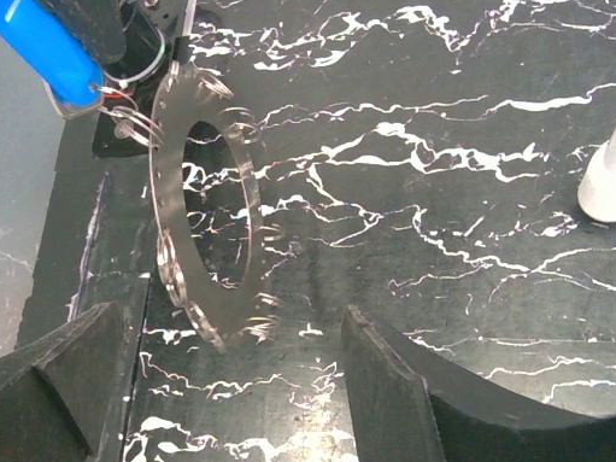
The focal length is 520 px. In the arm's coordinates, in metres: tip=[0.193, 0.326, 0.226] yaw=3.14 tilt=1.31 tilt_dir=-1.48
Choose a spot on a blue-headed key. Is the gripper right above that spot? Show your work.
Blue-headed key: at (25, 24)
Going straight down, the gripper lands at: (348, 408)
Gap right in the image: about -0.041 m
Gap up in the image: about 0.074 m
Image right, in the arm's axes = (cos(yaw), sin(yaw)) = (cos(3.14), sin(3.14)) = (-1.000, 0.002)
Image up, in the arm's axes = (-sin(yaw), cos(yaw)) = (-0.002, -1.000)
Move = gap right * image right + gap up * image up = -0.041 * (-1.000, 0.002) + 0.074 * (-0.002, -1.000) = (0.041, -0.074) m
Target = tip + move = (0.193, 0.326) + (0.041, -0.074) = (0.234, 0.252) m
Length of the move = sqrt(0.041^2 + (-0.074)^2) = 0.085 m
Lined up (within 0.02 m)? 0.085 >= 0.02, so no
